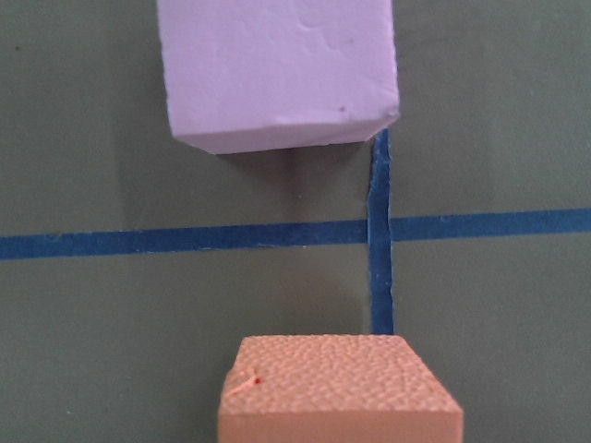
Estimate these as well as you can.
<question>closer to camera: pixel (257,417) or pixel (577,177)?</question>
<answer>pixel (257,417)</answer>
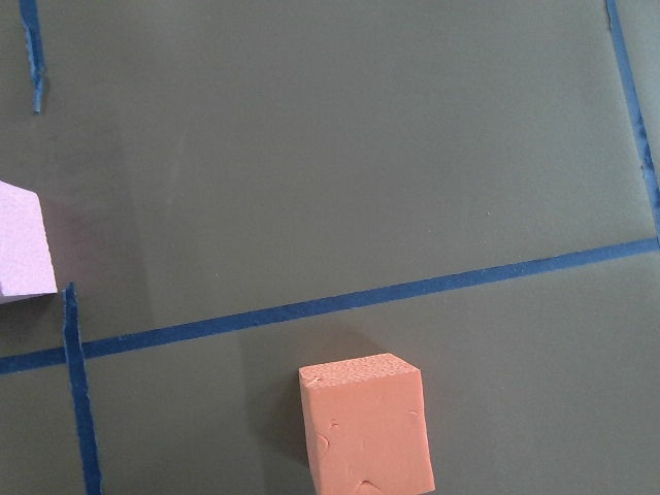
<question>closer to camera: pixel (645,38) or pixel (286,462)?</question>
<answer>pixel (286,462)</answer>
